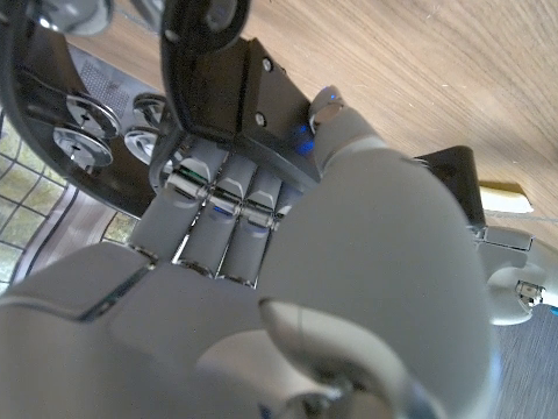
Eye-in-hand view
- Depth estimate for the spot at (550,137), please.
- I'd estimate 0.340m.
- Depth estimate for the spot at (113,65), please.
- I'd estimate 0.575m.
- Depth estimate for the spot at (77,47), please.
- I'd estimate 0.551m.
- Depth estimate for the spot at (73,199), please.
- I'd estimate 0.541m.
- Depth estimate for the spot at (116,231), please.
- I'd estimate 0.550m.
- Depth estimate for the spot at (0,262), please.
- I'd estimate 0.444m.
